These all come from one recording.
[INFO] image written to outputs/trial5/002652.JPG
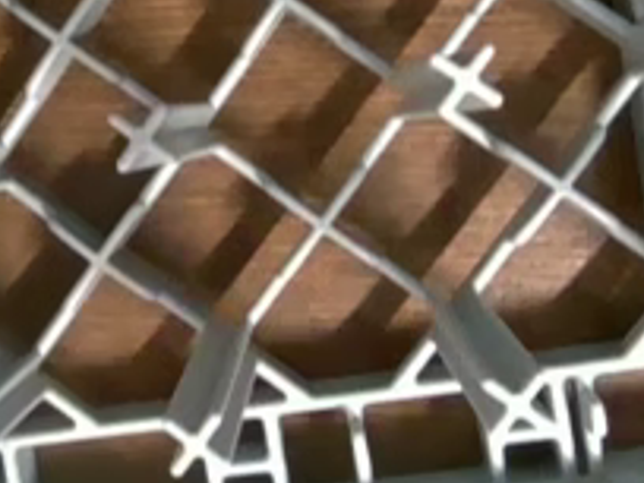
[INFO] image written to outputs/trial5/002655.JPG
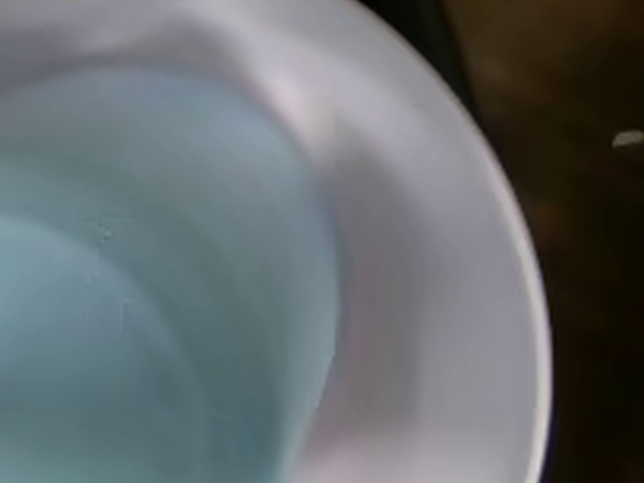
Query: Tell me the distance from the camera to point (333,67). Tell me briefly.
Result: Approximately 5.3 in.
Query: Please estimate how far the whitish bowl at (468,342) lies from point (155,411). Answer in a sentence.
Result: My estimate is 2.0 in.
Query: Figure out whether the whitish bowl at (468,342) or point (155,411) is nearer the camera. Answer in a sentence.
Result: Point (155,411) is nearer the lens.
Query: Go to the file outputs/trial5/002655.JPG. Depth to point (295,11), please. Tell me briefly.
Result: Around 5.2 in.
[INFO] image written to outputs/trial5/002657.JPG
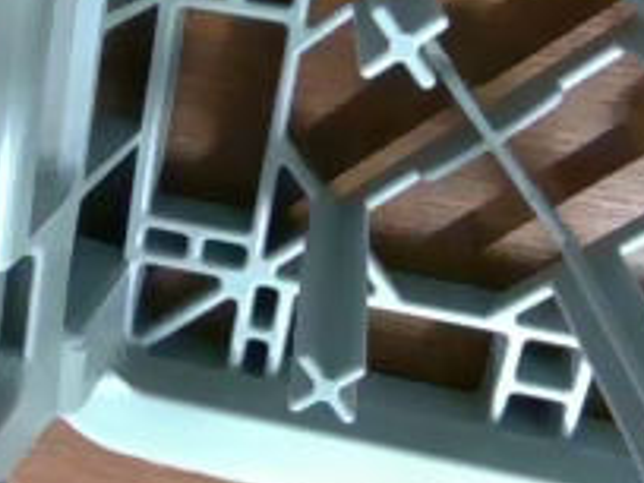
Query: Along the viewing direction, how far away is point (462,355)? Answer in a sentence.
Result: I'd estimate 10.2 in.
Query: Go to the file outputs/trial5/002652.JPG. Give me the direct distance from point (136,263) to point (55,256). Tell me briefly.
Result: roughly 0.9 in
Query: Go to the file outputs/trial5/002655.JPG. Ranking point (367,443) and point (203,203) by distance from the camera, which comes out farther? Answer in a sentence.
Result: Point (367,443) sits farther back.
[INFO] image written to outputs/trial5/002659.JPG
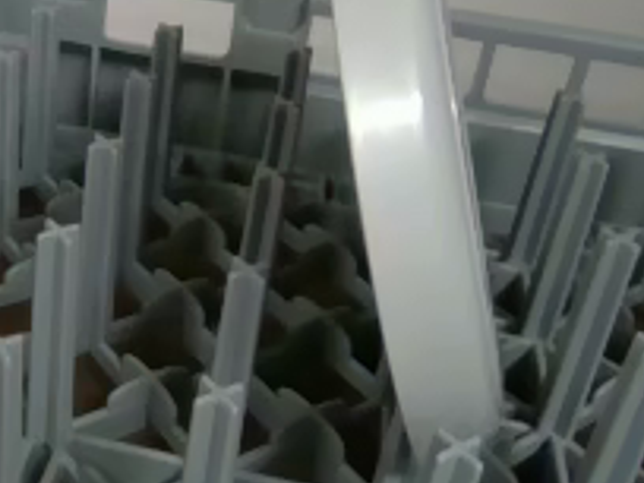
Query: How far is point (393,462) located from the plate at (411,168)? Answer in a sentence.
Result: The distance is about 5.0 in.
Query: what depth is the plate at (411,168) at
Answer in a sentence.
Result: That's 9.1 in.
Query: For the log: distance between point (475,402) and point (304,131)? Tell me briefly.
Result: approx 9.9 in
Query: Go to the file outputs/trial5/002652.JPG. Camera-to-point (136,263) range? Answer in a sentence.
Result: The depth is 10.5 in.
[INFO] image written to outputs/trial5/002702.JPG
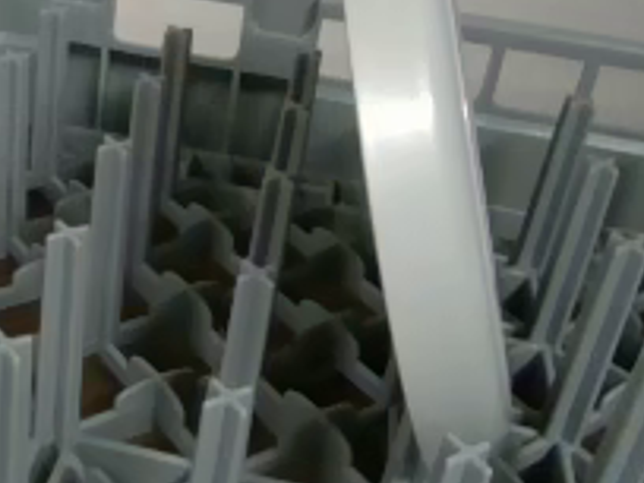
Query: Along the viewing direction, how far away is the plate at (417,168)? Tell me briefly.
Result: 9.1 in.
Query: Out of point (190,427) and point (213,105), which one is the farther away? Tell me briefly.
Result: Point (213,105).
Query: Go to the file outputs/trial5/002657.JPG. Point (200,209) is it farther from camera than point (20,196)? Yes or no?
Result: Yes
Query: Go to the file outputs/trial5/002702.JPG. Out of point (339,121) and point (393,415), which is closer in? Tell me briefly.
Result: Point (393,415), it seems.
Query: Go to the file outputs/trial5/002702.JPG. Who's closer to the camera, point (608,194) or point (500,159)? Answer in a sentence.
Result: I'd say point (608,194).
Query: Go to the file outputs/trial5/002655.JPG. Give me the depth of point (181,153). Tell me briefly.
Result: Depth: 4.7 in.
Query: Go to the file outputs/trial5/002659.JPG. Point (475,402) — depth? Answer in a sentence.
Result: It's about 10.0 in away.
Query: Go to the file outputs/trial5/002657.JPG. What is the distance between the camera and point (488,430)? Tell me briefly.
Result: Somewhere near 9.8 in.
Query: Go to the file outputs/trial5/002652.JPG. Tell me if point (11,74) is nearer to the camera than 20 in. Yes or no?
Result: Yes
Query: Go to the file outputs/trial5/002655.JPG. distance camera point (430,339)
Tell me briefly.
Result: 5.5 in, roughly.
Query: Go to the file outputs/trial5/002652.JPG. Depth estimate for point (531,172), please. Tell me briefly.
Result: 10.2 in from the camera.
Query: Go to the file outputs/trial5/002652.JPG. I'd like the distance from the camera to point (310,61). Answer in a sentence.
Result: It's about 10.3 in away.
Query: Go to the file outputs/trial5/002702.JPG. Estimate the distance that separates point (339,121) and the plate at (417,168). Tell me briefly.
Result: Close to 9.9 in.
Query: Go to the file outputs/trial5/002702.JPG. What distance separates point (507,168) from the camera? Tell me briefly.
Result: Somewhere near 18.6 in.
